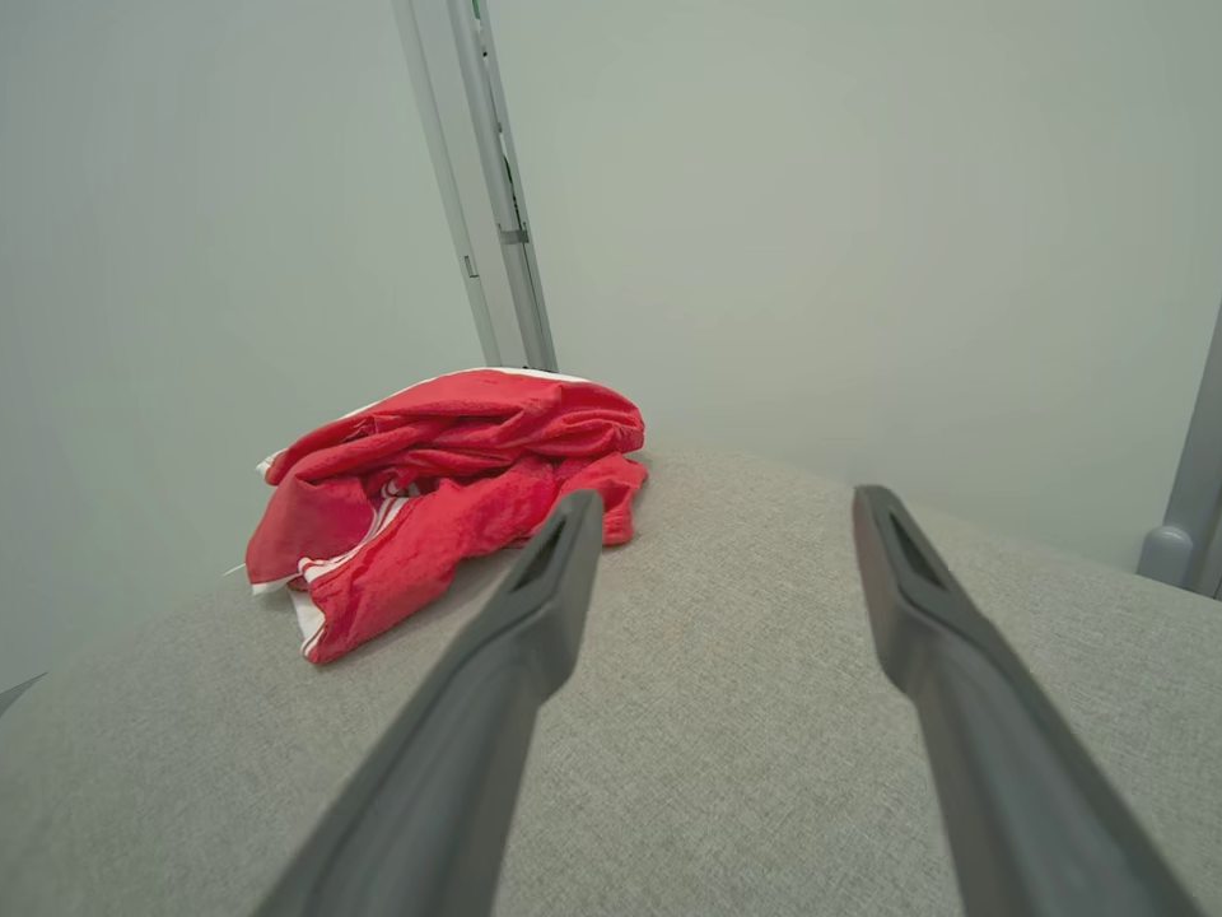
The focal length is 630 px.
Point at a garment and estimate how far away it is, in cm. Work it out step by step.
Location: (429, 479)
Endpoints: (247, 574), (640, 414)
Size in the image = sqrt((640 - 247)**2 + (574 - 414)**2) = 424 px
Actual size ~ 27.1 cm
Distance from the camera = focal length * actual size / size in the image = 630 * 27.1 / 424 = 40.3 cm
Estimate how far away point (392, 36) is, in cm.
91.1
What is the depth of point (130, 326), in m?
0.759
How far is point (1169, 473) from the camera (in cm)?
55.9
